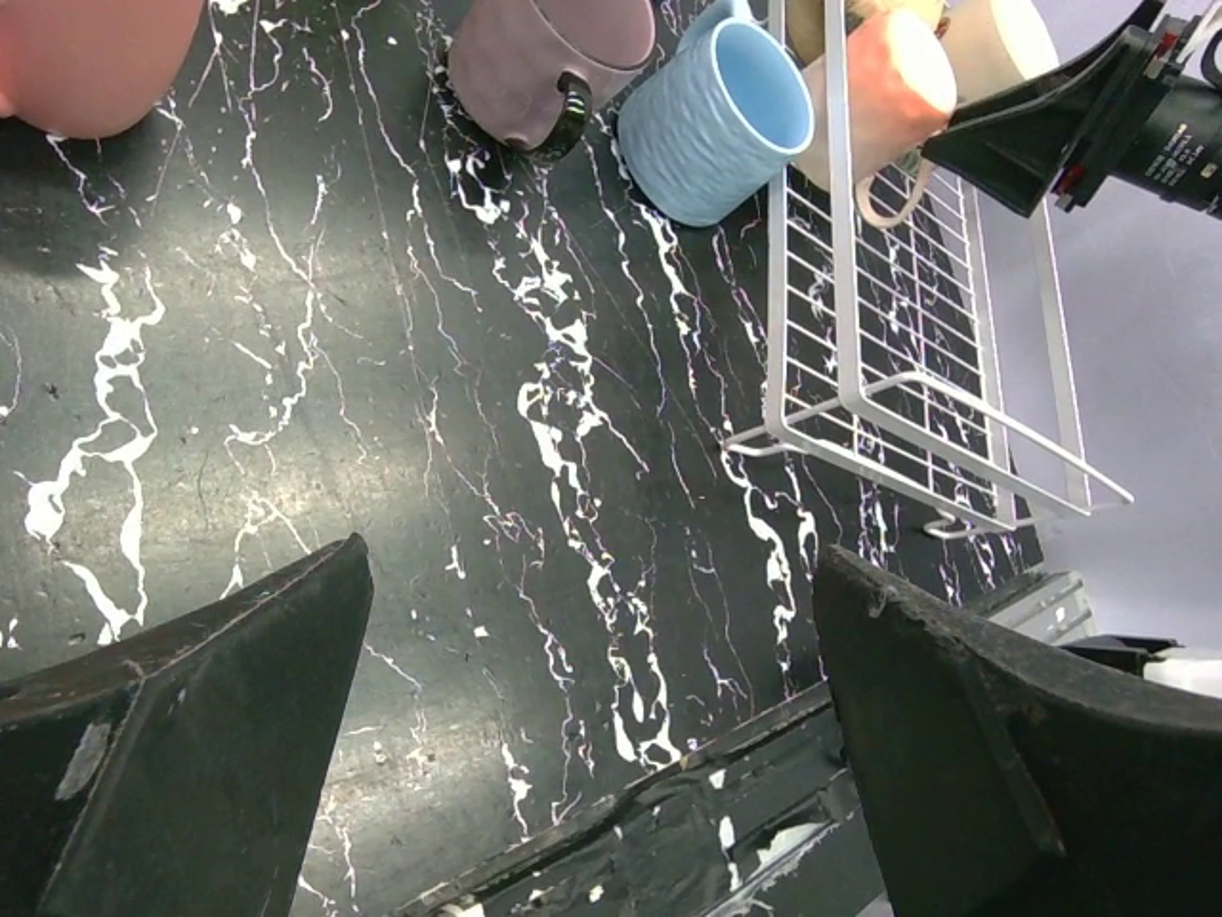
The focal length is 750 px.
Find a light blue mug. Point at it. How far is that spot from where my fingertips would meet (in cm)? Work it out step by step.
Where the fingertips would meet: at (587, 559), depth ≈ 14.9 cm
Light blue mug: at (722, 115), depth ≈ 42.9 cm
Ahead = object depth - fingertip depth = 42.9 - 14.9 = 28.0 cm
Right of the fingertips ≈ 7.4 cm
Down from the fingertips ≈ -22.0 cm
Distance = √(ahead² + right² + down²) = √(28.0² + 7.4² + (-22.0)²) = 36.4 cm
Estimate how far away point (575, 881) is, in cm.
35.2
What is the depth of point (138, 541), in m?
0.278
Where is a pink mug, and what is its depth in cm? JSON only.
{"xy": [86, 65], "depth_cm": 25.1}
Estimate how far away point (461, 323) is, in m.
0.384
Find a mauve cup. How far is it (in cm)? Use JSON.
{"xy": [537, 65], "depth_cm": 36.9}
